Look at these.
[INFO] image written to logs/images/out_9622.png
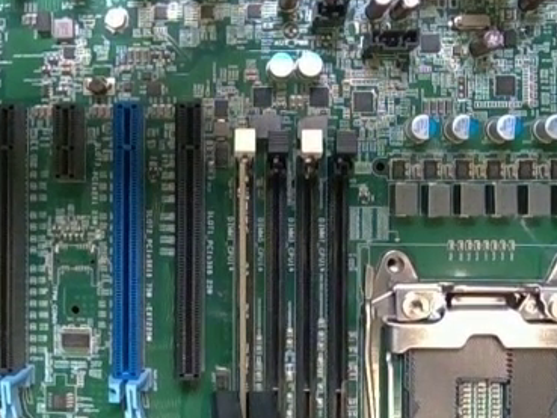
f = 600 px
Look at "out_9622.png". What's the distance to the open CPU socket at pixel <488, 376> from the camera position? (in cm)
20.7 cm
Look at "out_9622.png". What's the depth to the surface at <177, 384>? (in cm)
20.2 cm
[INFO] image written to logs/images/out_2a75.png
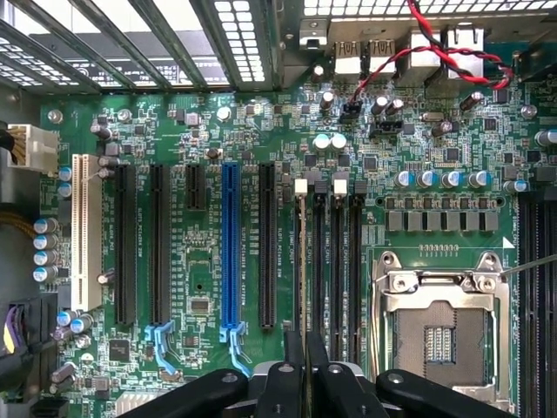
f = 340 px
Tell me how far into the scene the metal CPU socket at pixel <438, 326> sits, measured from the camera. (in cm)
19.1 cm
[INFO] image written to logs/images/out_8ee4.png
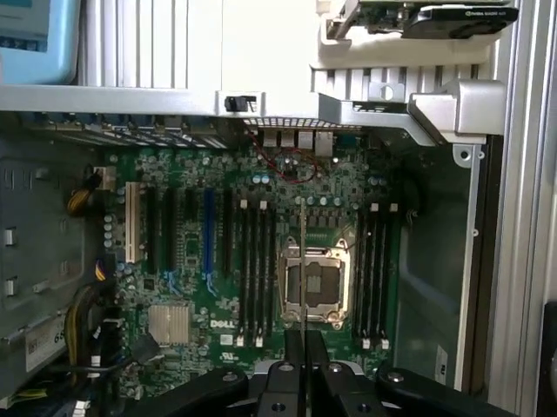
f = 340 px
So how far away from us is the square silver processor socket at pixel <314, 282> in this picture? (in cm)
38.1 cm
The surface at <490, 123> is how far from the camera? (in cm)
21.7 cm
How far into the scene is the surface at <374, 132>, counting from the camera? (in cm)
32.6 cm
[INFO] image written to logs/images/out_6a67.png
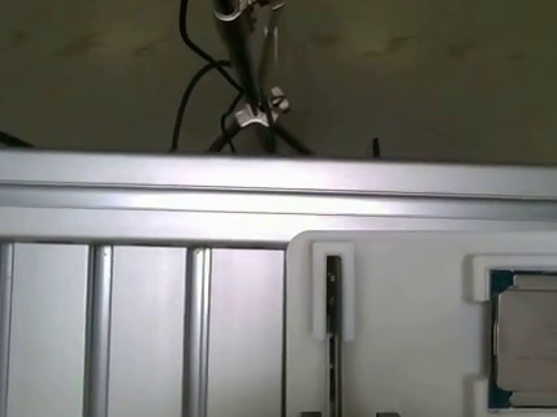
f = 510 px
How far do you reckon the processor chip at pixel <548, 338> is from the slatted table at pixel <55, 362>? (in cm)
19.1 cm
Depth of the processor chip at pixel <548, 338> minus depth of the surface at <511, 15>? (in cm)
-92.2 cm
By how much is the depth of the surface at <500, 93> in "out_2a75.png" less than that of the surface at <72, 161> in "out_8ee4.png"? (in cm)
13.4 cm
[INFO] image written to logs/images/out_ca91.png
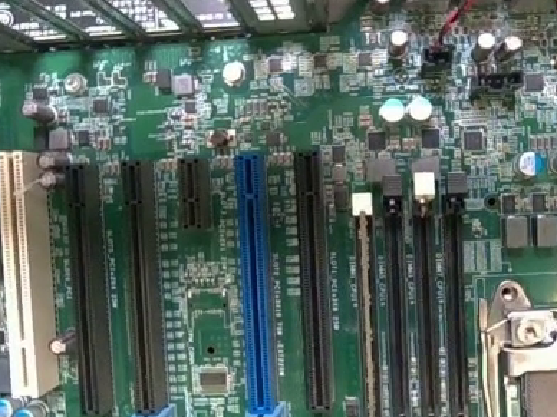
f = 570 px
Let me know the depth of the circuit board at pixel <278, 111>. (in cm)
20.6 cm
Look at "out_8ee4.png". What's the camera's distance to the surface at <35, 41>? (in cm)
34.7 cm
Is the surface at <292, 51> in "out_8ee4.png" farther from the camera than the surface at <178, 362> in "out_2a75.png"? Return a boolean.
true
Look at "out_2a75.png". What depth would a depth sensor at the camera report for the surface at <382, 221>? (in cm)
19.5 cm
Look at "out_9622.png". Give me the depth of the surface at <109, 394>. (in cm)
19.4 cm
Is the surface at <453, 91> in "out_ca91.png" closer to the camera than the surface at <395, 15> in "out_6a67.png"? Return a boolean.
true
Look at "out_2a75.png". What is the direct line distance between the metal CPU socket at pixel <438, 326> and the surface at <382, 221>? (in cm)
6.7 cm
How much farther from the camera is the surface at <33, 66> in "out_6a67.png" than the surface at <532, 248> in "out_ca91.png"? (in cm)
90.6 cm
